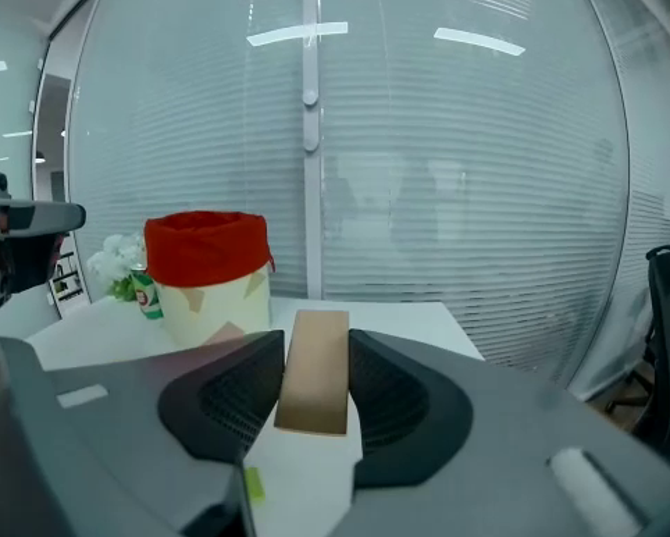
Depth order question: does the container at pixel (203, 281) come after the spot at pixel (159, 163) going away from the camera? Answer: no
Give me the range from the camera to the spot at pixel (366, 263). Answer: 47 cm
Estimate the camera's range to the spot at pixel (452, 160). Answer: 37 cm
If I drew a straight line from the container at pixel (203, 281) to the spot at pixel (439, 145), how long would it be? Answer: 48 cm
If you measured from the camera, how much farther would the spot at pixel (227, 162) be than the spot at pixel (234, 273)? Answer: 16 cm
